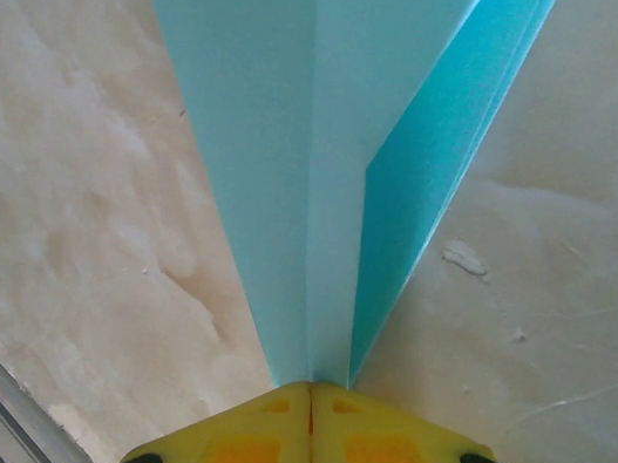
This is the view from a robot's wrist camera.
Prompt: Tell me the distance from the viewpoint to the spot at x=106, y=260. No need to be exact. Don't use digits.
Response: thirteen centimetres

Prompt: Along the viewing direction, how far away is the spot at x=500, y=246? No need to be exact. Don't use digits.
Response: seven centimetres

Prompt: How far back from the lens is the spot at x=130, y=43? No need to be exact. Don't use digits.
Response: eleven centimetres

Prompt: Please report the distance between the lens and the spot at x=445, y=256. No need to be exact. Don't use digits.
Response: eight centimetres

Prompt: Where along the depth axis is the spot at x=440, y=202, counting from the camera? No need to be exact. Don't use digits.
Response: seven centimetres

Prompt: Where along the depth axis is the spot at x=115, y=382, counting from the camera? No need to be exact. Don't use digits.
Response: fourteen centimetres

